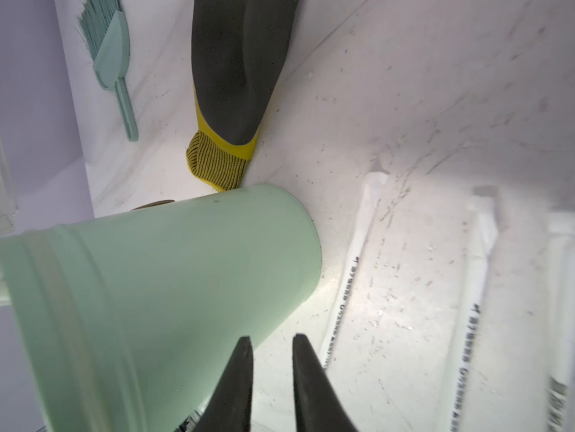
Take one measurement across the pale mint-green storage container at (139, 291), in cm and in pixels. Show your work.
Physical span ≈ 15.7 cm
Edge pixels: (25, 347), (315, 287)
Span in pixels = √((315 - 25)² + (347 - 287)²) = 296 px
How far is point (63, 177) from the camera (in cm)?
52.5
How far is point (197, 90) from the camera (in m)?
0.209
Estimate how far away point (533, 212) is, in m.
0.109
